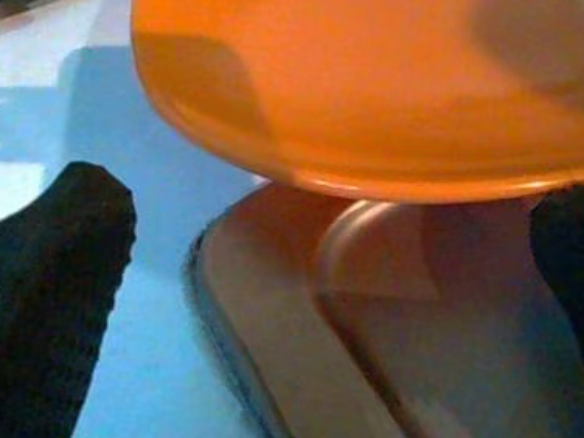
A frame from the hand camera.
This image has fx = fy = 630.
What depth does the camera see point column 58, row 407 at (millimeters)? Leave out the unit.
77
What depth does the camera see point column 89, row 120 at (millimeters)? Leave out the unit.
196
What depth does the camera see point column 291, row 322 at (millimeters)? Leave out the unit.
130
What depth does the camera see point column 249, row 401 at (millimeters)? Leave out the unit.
124
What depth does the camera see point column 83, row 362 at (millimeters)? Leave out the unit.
83
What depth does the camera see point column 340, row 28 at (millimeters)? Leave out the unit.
171
